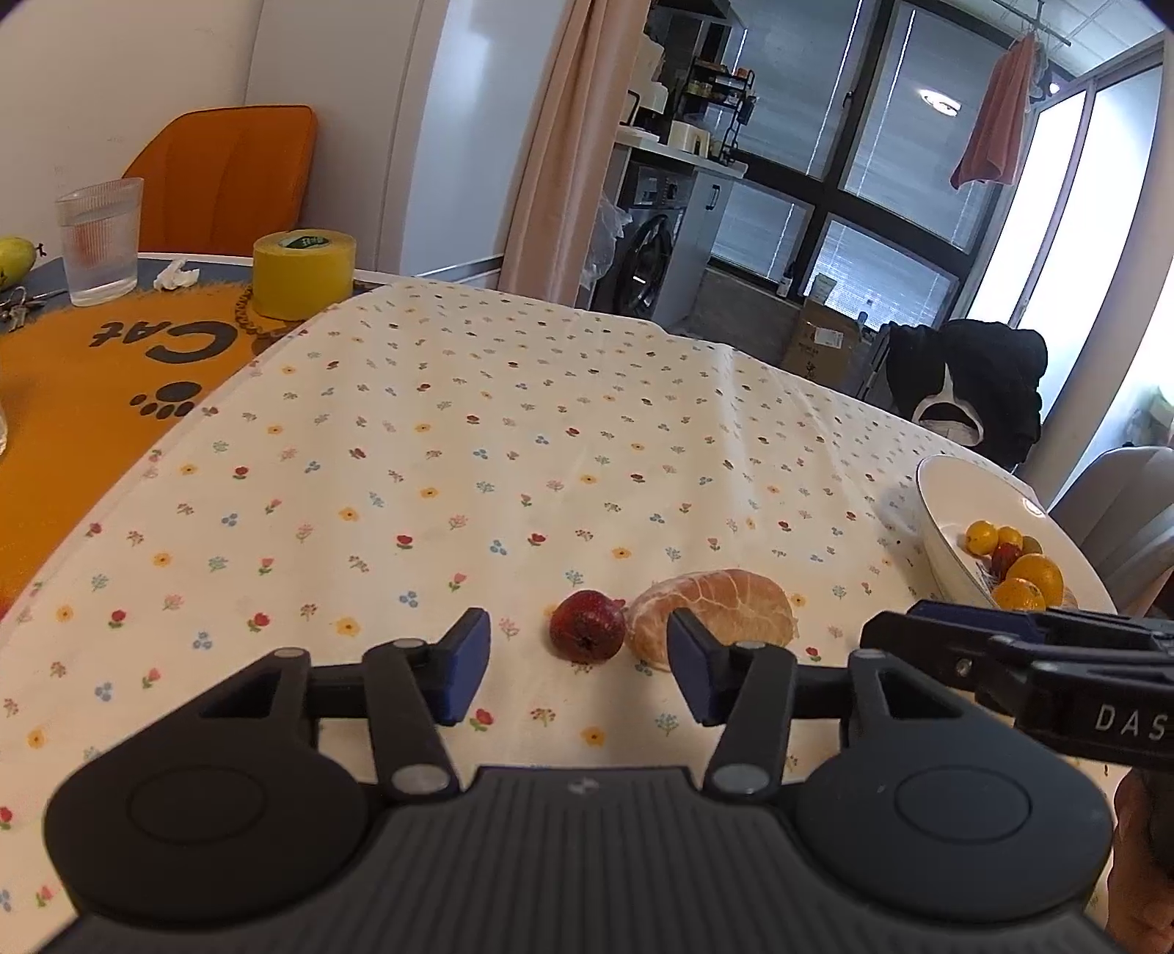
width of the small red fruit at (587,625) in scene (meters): 0.026
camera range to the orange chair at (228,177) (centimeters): 69.7
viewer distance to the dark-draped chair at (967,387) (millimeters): 976
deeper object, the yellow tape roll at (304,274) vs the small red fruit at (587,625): yellow tape roll
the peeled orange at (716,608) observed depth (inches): 7.6
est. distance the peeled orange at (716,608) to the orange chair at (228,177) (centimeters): 103.4
